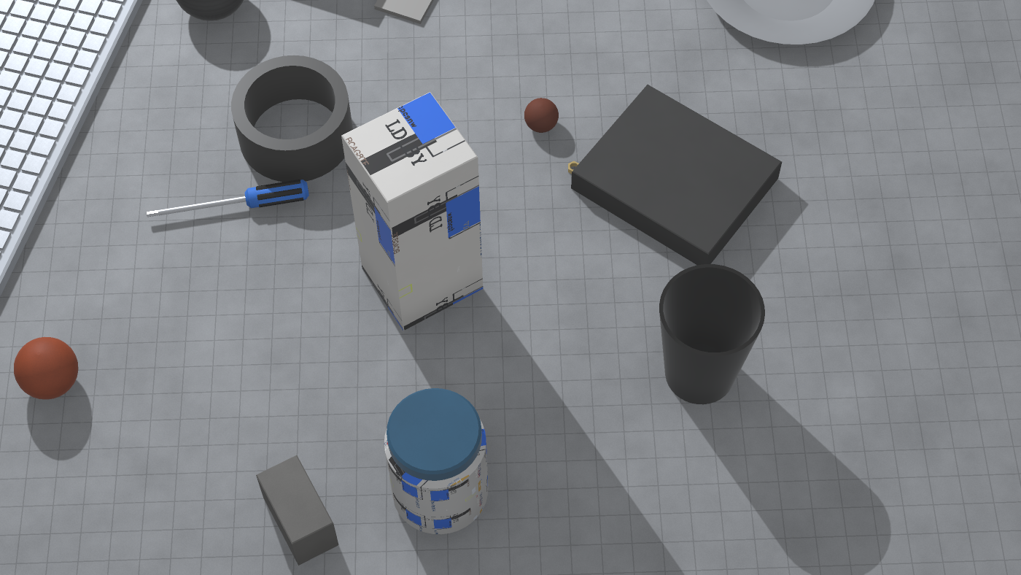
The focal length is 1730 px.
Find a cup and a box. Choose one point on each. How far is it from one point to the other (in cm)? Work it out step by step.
Cup: at (708, 325), depth ≈ 136.0 cm
Box: at (416, 209), depth ≈ 125.7 cm
Gap across the image ≈ 24.0 cm
Depth gap = 136.0 − 125.7 = 10.3 cm
Total distance = √(gap across the image² + depth gap²) = √(24.0² + 10.3²) = 26.1 cm
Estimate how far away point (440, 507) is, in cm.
125.6
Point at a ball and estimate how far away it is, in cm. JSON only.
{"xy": [541, 115], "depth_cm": 146.7}
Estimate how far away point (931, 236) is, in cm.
143.6
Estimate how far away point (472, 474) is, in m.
1.24
